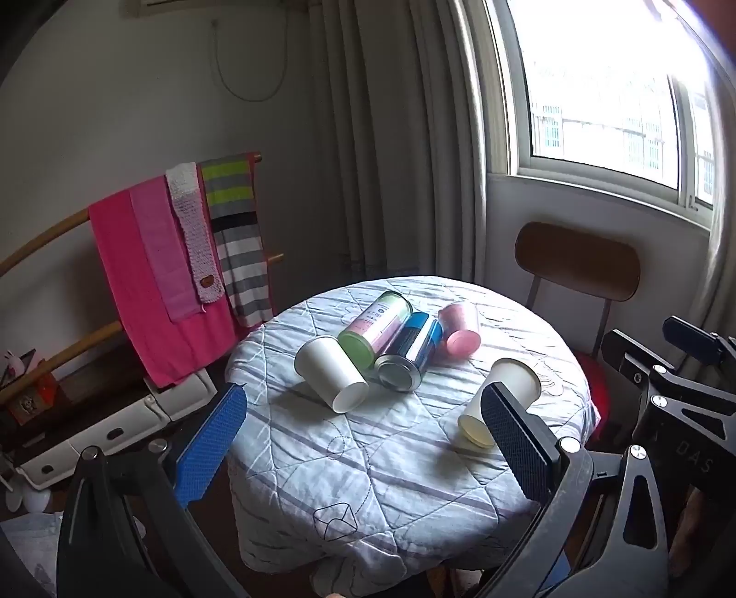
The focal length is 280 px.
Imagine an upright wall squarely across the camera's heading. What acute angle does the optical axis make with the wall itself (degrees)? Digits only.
62
